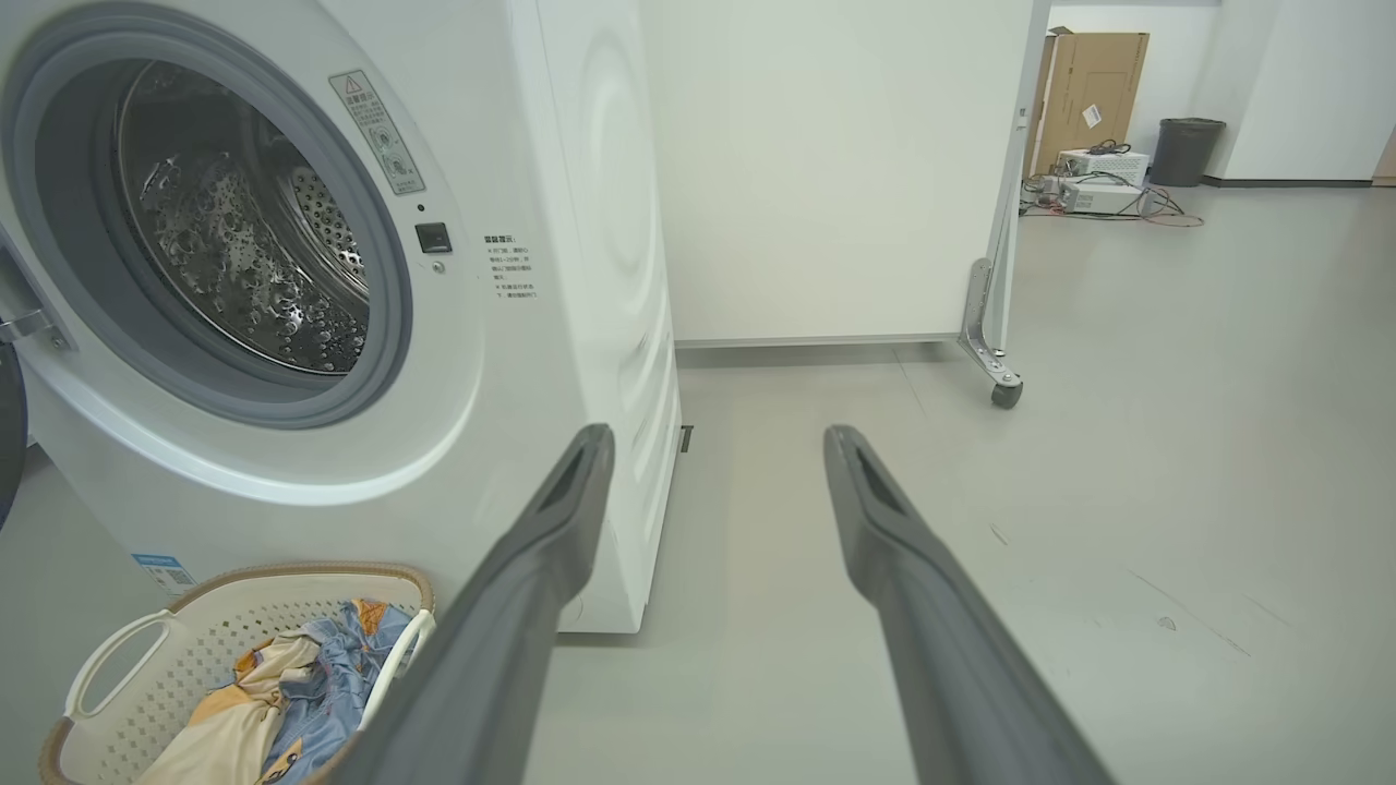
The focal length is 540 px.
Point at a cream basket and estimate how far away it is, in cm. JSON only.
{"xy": [259, 601], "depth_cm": 55.4}
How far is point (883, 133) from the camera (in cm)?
87.9
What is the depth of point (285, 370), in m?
0.528
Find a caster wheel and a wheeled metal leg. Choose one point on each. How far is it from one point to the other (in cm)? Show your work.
Caster wheel: at (1006, 394), depth ≈ 95.5 cm
Wheeled metal leg: at (982, 274), depth ≈ 99.7 cm
Gap across the image ≈ 22.7 cm
Depth gap = 99.7 - 95.5 = 4.2 cm
Straight-line distance = sqrt(gap across the image^2 + depth gap^2) = sqrt(22.7^2 + 4.2^2) = 23.1 cm
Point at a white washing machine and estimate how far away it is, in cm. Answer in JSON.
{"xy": [327, 287], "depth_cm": 69.6}
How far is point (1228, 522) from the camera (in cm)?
69.5
